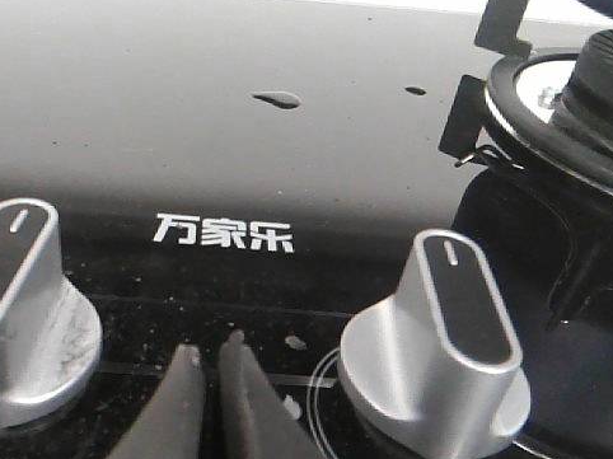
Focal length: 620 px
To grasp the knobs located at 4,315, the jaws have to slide left.
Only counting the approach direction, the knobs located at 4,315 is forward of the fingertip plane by 1.1 cm.
